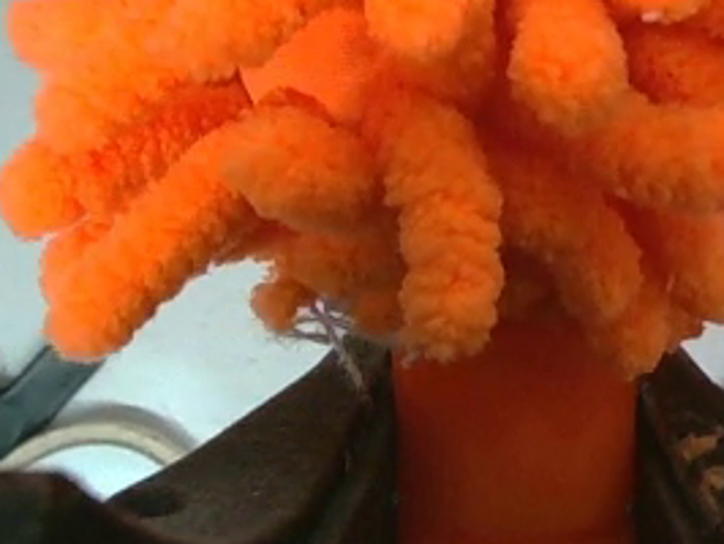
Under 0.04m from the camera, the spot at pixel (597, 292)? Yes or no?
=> No
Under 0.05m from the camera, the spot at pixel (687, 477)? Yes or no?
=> No
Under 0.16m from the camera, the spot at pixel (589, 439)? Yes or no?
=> Yes
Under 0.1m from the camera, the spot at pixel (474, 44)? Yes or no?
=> Yes
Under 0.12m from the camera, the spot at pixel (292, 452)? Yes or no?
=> Yes
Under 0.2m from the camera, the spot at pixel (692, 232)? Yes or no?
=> Yes
